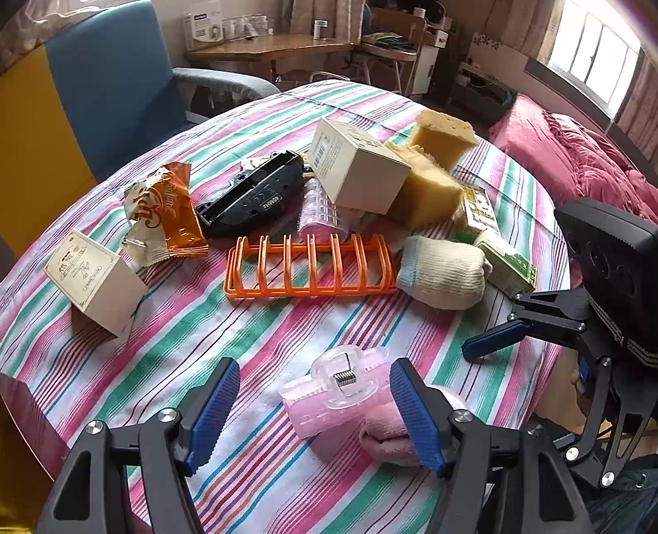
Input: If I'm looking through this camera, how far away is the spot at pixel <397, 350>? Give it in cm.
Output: 18.3
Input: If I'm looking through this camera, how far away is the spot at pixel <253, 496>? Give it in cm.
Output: 11.5
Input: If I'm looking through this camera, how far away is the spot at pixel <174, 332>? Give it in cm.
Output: 17.4
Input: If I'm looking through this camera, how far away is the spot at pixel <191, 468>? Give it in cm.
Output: 5.2
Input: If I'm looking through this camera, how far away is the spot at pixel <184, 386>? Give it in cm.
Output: 15.0
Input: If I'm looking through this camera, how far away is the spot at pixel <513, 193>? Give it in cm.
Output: 33.7
